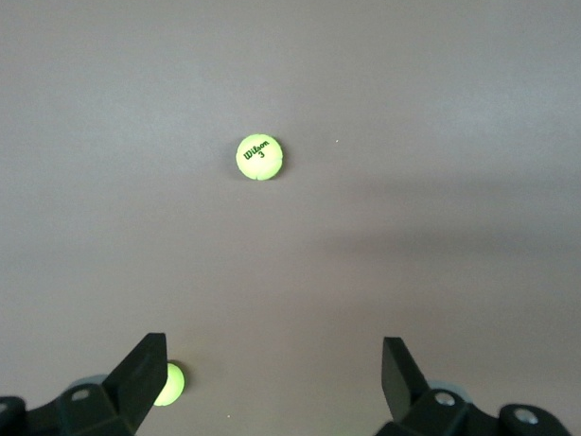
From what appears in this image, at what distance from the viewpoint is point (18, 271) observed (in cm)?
63.1

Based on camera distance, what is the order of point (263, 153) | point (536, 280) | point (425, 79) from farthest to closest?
point (536, 280) > point (425, 79) > point (263, 153)

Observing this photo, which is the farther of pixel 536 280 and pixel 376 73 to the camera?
pixel 536 280

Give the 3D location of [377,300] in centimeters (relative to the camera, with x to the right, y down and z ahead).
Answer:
(14.9, 14.1, 62.6)

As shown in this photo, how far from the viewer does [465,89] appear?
22.11 inches

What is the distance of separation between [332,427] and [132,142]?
611 millimetres

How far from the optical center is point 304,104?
1.875 feet

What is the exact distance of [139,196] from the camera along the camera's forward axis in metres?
0.603

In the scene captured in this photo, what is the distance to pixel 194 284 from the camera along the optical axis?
2.060 ft

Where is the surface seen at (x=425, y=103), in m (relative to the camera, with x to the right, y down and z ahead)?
(0.211, -0.179, 0.567)

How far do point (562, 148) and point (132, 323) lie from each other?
2.548 ft

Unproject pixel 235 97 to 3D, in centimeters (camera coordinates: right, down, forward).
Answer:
(-8.6, -18.7, 57.2)

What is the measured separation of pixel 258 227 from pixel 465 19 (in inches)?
17.75

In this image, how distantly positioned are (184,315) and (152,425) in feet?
0.760

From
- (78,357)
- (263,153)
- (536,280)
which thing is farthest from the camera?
(78,357)

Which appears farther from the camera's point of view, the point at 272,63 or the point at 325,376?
the point at 325,376

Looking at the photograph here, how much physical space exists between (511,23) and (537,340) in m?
0.531

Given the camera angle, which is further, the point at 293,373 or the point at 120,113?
the point at 293,373

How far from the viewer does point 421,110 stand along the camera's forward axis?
1.866 ft

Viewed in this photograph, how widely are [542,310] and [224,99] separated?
2.114 feet

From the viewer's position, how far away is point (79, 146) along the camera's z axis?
59.1 cm

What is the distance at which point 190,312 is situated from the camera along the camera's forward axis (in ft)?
2.091

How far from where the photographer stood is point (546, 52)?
1.802ft
